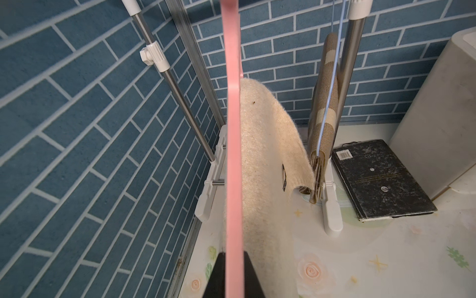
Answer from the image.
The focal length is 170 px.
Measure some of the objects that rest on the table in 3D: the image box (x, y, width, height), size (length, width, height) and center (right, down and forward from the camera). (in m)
- black book: [332, 140, 105, 82]; [0.213, 0.157, 0.015]; [0.372, 0.071, 0.467] m

